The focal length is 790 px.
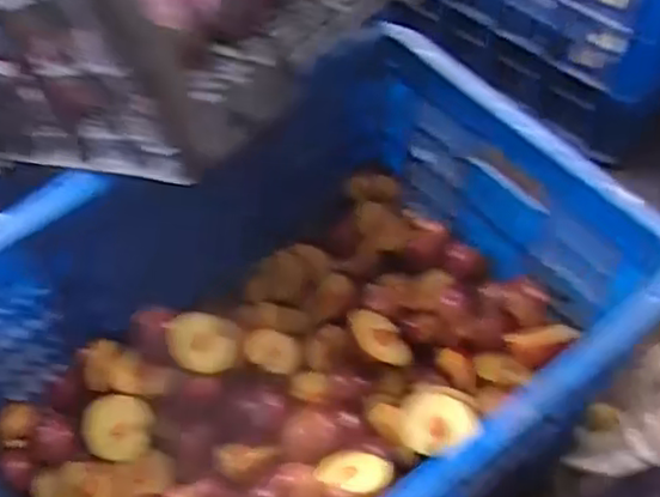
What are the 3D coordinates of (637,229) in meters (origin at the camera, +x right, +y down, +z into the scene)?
(0.228, -0.012, 0.614)

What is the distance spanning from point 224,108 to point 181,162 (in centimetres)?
5.5

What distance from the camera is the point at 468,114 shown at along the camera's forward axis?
0.722 metres

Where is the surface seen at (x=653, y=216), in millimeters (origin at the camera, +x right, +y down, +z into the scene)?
(236, -21, 605)

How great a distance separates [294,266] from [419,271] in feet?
0.423

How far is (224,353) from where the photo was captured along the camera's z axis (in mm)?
733

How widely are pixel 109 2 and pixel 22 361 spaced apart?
1.145 ft

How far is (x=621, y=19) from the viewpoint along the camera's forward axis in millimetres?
953

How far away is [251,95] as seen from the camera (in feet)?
1.855

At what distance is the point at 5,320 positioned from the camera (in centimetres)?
66.3

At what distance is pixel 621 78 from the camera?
97.8 centimetres

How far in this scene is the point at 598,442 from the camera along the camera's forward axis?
775 mm

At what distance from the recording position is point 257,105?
56.7 cm

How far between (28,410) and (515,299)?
463 millimetres

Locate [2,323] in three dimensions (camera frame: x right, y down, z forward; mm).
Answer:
(-284, 65, 659)

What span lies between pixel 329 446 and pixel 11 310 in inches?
11.85

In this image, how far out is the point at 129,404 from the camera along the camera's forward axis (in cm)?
73.6

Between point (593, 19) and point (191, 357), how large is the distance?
616 mm
